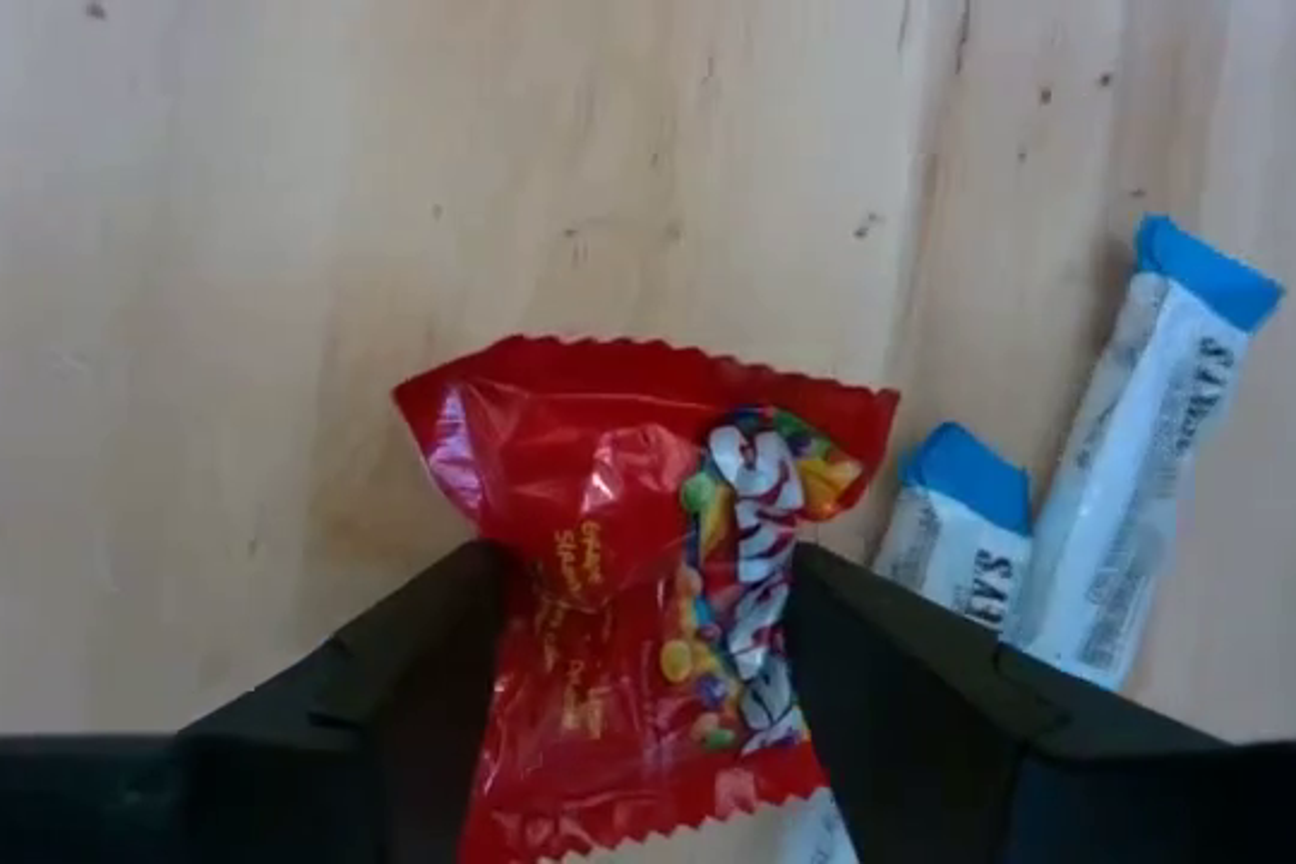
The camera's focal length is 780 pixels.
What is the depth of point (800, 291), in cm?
11.8
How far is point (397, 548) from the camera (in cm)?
10.1
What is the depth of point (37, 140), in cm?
8.4
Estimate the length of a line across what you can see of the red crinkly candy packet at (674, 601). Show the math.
Real span ≈ 6.4 cm
Opposite edges: (637, 343), (706, 816)
Apparent span = √((706 - 637)² + (816 - 343)²) = 478 px
